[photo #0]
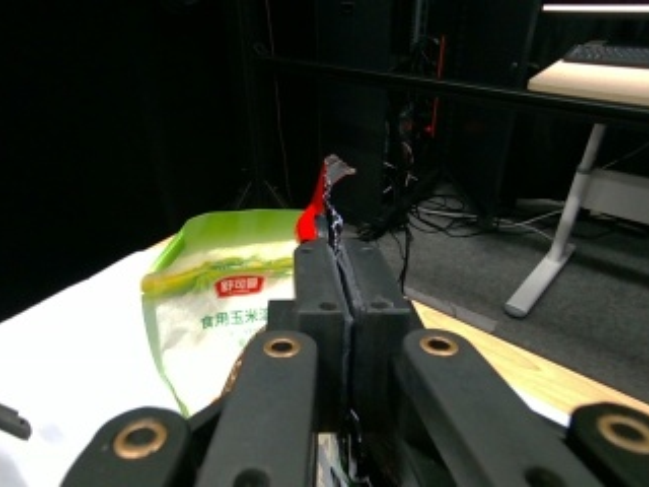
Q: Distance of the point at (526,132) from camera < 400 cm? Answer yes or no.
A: Yes.
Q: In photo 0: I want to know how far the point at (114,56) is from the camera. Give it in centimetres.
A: 119.1 cm.
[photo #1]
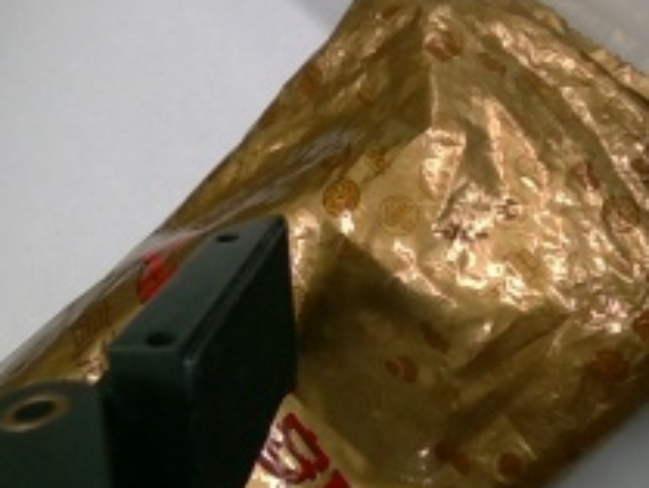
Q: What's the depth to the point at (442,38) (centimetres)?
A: Close to 9.4 cm.
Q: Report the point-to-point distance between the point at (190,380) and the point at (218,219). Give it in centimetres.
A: My estimate is 4.3 cm.
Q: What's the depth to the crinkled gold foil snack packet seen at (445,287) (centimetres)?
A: Looks like 9.6 cm.
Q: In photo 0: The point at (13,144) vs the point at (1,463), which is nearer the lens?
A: The point at (1,463) is nearer.
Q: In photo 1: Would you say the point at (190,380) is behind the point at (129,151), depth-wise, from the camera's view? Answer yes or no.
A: No.
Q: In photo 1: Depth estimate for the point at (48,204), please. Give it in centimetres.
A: Depth: 18.1 cm.
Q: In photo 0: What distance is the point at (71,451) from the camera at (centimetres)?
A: It's roughly 37.9 cm from the lens.
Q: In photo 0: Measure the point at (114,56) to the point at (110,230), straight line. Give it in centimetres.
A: 52.2 cm or so.
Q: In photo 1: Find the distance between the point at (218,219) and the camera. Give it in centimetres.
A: Somewhere near 10.5 cm.
